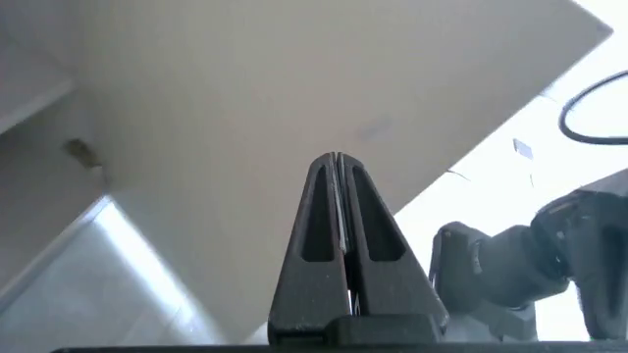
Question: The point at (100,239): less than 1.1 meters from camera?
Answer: yes

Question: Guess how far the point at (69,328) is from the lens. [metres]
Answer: 0.59 meters

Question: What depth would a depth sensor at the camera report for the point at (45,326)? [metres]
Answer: 0.58 meters

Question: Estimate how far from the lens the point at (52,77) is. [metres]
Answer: 0.40 meters

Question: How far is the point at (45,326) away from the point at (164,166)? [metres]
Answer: 0.40 meters

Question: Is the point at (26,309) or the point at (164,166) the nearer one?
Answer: the point at (164,166)

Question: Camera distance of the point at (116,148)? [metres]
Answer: 0.49 meters

